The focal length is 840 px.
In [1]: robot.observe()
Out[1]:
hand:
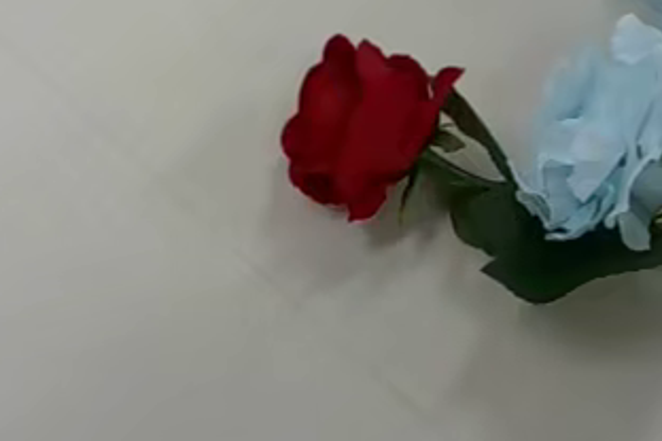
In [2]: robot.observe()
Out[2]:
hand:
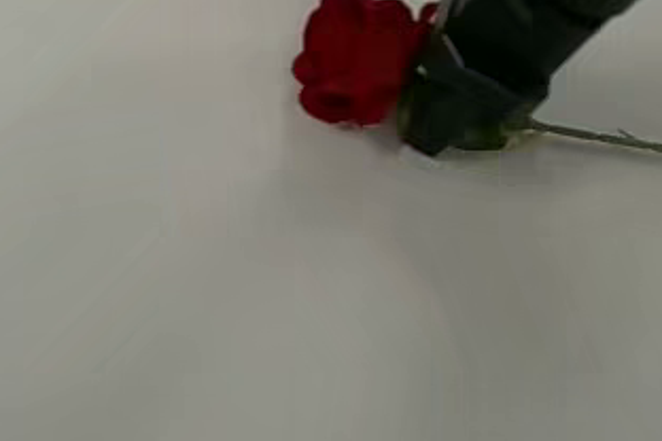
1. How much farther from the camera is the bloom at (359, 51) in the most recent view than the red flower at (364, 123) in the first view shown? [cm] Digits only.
7.5
